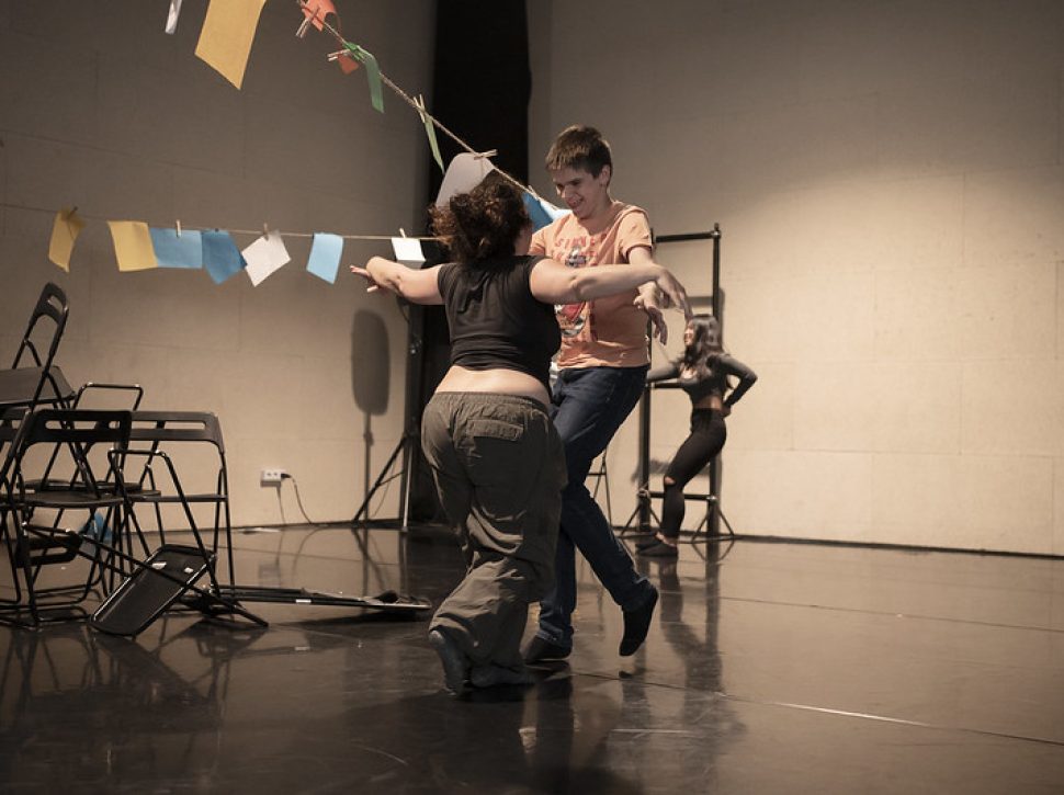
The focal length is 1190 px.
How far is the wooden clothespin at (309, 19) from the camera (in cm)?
404.7
